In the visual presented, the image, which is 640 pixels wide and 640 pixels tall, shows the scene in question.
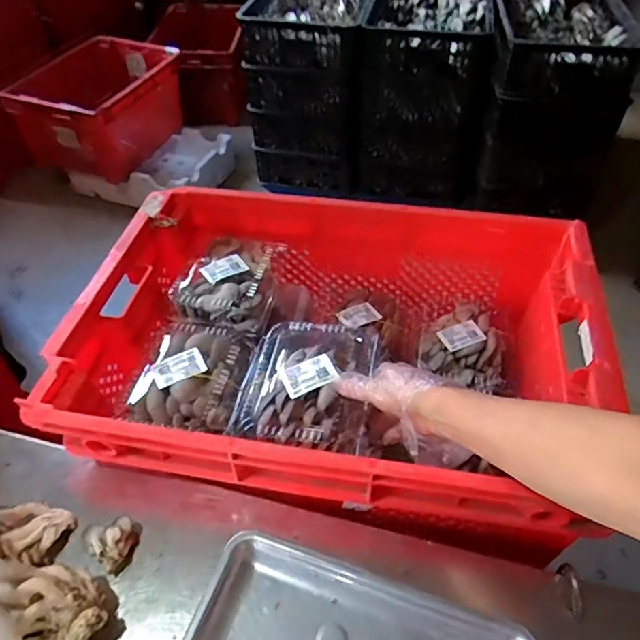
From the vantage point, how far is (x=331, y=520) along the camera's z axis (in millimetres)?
565

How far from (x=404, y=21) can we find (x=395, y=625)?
2.069m

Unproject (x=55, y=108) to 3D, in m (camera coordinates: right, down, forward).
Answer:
(-0.908, -0.726, 1.870)

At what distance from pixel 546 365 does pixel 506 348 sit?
15.5 cm

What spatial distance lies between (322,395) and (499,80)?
61.96 inches

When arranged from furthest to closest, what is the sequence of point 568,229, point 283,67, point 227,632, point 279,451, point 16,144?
point 16,144, point 283,67, point 568,229, point 279,451, point 227,632

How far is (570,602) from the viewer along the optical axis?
0.504 meters

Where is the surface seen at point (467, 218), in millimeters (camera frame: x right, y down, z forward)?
(206, -142, 753)

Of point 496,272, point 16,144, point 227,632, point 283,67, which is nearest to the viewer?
point 227,632

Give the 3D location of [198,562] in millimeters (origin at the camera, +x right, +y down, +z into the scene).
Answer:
(-122, 244, 547)

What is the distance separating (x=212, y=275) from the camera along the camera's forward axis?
0.755 m

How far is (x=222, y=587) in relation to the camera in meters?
0.415

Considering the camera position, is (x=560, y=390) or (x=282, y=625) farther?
(x=560, y=390)

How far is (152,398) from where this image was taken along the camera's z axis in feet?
2.075

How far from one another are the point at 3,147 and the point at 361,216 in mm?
2268

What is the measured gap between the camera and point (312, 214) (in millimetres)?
791

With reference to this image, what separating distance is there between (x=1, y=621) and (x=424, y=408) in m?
0.385

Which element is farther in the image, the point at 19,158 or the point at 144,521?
the point at 19,158

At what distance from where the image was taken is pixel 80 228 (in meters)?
2.463

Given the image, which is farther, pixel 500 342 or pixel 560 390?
pixel 500 342

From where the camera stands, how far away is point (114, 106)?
1.895 meters

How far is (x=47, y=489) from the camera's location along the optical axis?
0.612 meters

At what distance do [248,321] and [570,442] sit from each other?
44.8 cm
